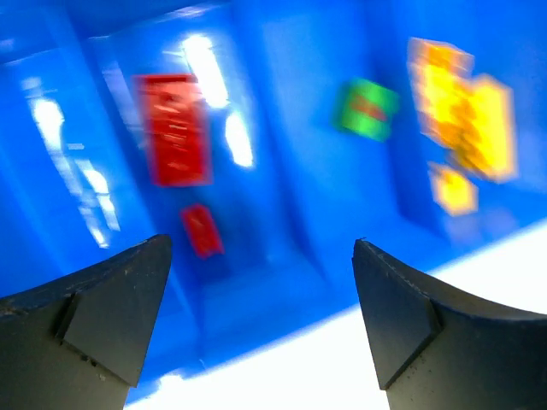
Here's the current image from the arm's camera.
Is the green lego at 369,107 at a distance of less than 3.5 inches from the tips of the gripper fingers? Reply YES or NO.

NO

